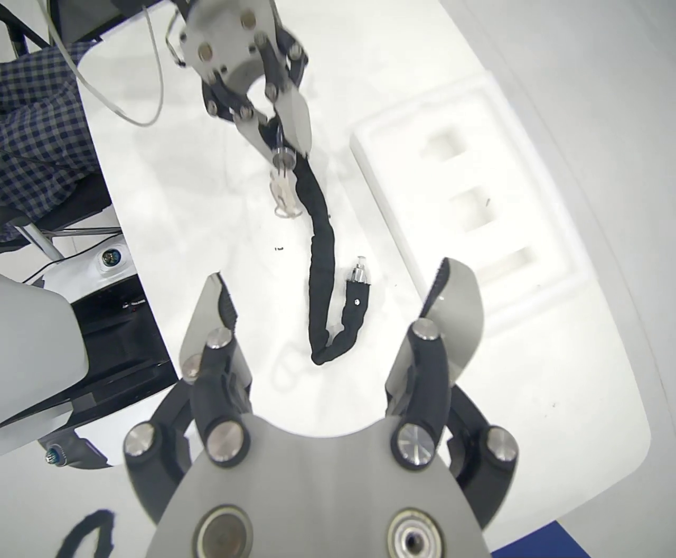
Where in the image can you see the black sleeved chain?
(320, 232)

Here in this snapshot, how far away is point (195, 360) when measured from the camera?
8.5cm

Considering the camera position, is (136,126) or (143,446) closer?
(143,446)

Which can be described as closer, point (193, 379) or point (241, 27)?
point (193, 379)

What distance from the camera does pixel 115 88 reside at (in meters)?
0.39

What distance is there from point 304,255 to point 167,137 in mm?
283

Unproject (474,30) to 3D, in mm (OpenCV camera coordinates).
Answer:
(623, -1024, 987)

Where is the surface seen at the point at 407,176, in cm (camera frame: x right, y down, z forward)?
(10.2, -12.2, 32.8)

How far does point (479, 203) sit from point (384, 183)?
0.419 feet

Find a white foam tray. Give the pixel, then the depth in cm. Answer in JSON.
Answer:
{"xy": [531, 174], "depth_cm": 31.8}

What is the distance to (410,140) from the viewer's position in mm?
331

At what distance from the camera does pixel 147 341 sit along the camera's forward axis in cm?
69.0

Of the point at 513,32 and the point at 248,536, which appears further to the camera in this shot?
the point at 513,32

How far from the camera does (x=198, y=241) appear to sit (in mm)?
366

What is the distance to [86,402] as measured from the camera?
2.181ft

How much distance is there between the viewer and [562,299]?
1.081 ft

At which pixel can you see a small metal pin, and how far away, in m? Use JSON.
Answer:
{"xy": [360, 275], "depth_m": 0.350}

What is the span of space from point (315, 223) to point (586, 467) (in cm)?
52.8

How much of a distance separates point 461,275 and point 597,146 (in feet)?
4.75

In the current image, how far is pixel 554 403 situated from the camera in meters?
0.33
